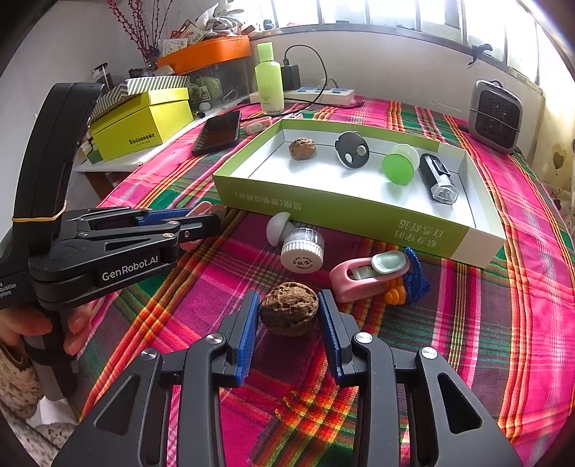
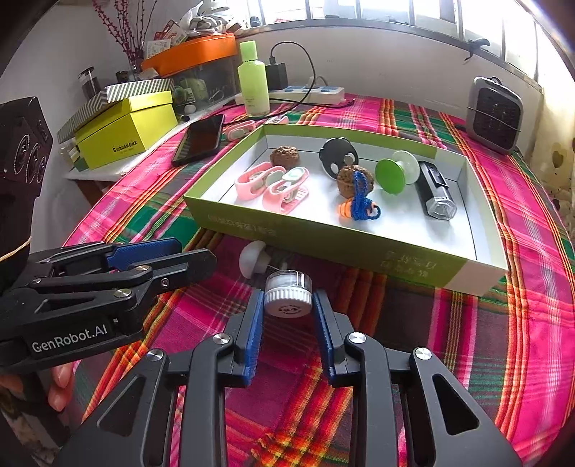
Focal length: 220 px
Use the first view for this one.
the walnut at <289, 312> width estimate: 2.9cm
